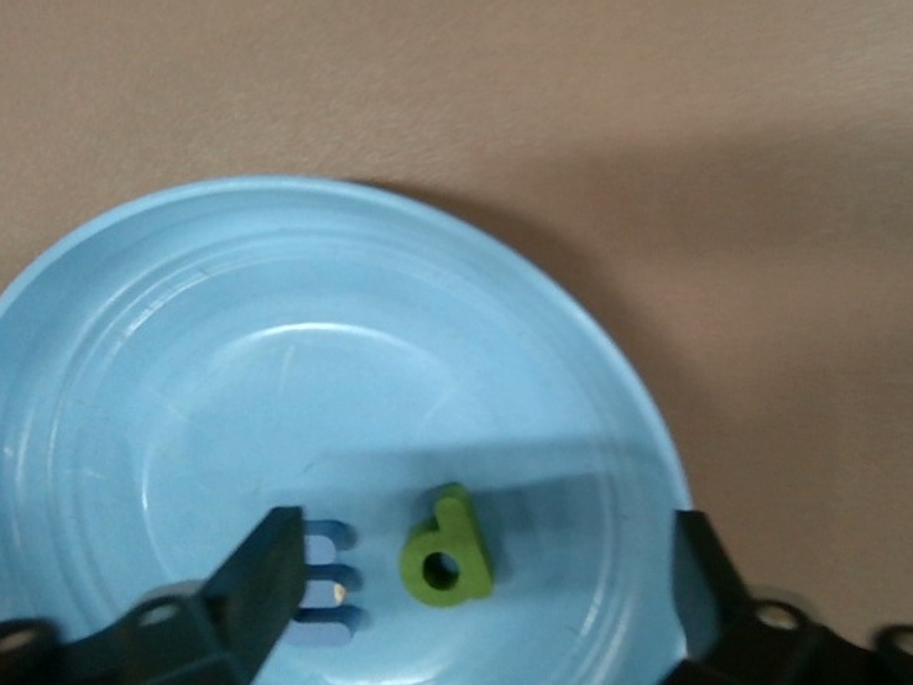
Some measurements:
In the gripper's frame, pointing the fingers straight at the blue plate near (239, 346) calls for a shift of 7.0 cm to the left and 4.8 cm up.
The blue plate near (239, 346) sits 8.8 cm from the gripper's fingertips.
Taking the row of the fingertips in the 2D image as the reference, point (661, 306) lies above it.
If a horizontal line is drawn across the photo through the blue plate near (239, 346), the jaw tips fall below it.
